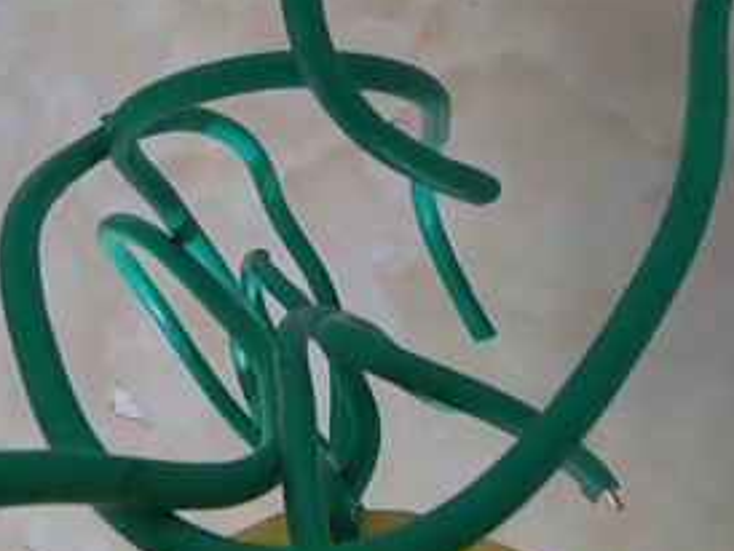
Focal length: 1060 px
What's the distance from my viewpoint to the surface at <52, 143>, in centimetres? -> 22.3 centimetres
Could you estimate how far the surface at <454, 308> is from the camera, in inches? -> 6.6 inches
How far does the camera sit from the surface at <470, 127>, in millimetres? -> 166 millimetres
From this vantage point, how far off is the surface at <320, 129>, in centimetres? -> 18.3 centimetres
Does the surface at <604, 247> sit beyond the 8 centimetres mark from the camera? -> yes
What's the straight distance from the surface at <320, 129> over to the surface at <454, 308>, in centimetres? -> 4.0 centimetres
